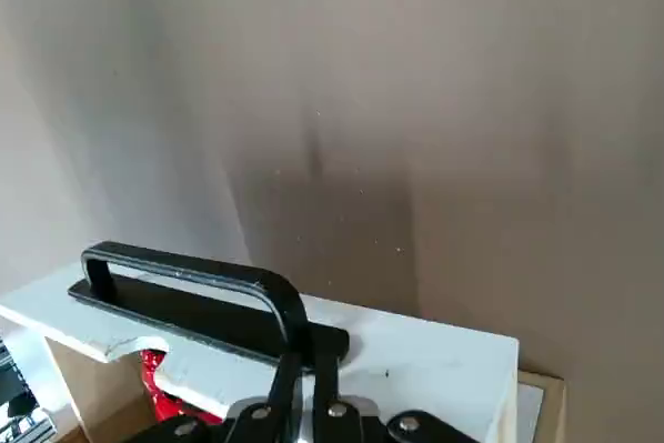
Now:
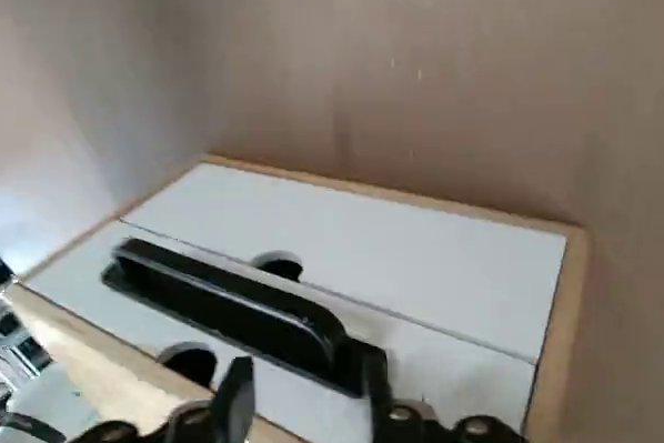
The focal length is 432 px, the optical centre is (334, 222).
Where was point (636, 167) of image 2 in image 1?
[590, 327]
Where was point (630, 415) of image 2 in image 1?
out of view
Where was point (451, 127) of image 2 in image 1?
[430, 290]
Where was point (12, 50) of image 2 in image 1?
[71, 218]
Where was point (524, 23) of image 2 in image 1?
[474, 215]
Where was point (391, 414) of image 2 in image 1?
on the gripper
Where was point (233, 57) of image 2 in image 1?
[249, 230]
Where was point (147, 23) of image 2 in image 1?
[180, 203]
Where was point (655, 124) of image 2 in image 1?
[595, 293]
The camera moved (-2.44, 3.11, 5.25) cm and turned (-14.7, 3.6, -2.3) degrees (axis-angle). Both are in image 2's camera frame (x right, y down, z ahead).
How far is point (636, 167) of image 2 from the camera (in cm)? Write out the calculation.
Match in image 1: (590, 327)
Lens distortion: small
Corrected for the turn = (590, 327) rotated by (14.7, -3.6, 2.3) degrees = (546, 222)
Shift in x = 546 - 636 = -90 px
Pixels from centre = 546 - 334 = 212 px
Depth = (focal length · move right - pixels from centre · move ahead) / shift = (432 · (-2.44) - 212 · 5.25) / (-90) = (-1054.08 - 1113) / (-90) = -2167.08 / (-90) = 24.1 cm
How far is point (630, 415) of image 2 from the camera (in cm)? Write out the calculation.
Match in image 1: out of view, so can't triangulate
Estimated depth ≈ 34.8 cm
